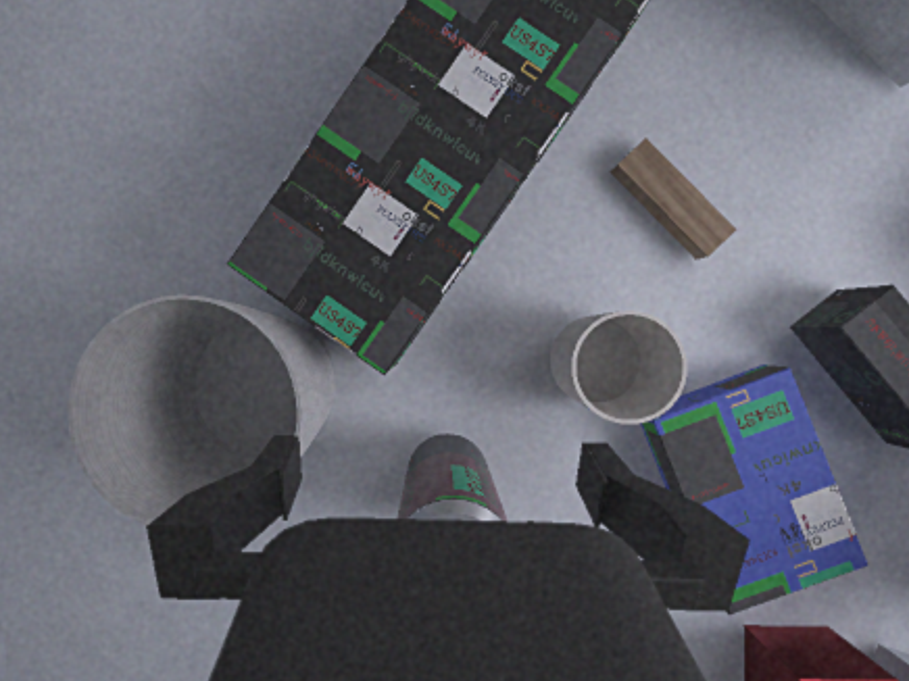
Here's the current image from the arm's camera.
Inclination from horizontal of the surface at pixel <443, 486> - 90°
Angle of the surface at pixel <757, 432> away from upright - 90°
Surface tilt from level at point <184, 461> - 86°
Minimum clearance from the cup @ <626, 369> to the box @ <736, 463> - 13 mm
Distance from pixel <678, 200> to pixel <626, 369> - 110 mm
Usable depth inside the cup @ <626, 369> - 54 mm
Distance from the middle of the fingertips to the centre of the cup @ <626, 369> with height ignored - 105 mm
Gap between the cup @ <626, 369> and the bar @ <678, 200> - 62 mm
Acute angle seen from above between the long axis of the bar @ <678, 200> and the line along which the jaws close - 45°
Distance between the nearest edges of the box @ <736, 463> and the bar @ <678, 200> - 79 mm
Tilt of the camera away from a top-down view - 3°
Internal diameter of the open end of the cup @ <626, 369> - 57 mm
